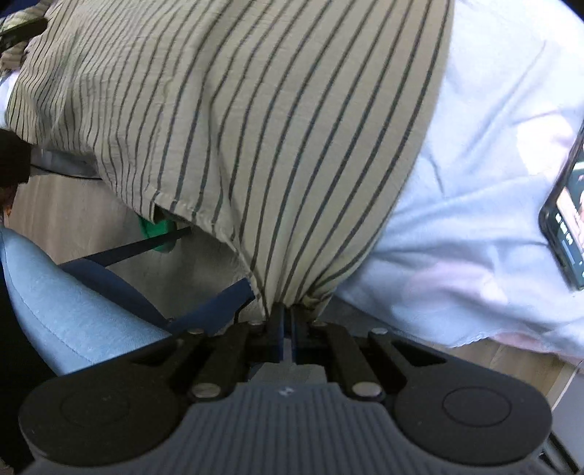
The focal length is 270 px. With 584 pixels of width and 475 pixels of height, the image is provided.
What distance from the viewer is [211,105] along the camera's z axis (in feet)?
0.458

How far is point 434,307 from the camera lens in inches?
5.65

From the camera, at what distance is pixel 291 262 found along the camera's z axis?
13.6 cm

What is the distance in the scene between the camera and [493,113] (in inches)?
4.74

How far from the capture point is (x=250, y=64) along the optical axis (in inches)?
4.56

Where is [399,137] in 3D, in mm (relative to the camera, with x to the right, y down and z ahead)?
(52, -54, 118)

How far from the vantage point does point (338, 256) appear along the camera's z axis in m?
0.135

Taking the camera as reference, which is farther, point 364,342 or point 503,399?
point 364,342

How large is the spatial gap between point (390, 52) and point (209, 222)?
0.144 m

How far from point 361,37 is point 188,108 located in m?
0.109

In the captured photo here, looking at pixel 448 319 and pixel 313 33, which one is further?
pixel 448 319

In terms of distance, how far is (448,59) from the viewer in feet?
0.382

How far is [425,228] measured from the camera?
0.138 meters

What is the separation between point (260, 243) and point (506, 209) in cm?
14.8

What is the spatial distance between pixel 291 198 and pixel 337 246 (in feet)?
0.107

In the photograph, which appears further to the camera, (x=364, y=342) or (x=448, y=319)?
(x=448, y=319)

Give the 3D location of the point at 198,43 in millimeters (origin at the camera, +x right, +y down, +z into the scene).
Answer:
(-52, -115, 114)

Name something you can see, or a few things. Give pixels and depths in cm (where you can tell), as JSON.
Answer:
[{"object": "blue chair", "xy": [65, 303]}, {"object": "striped shirt", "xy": [255, 128], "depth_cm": 12.9}]
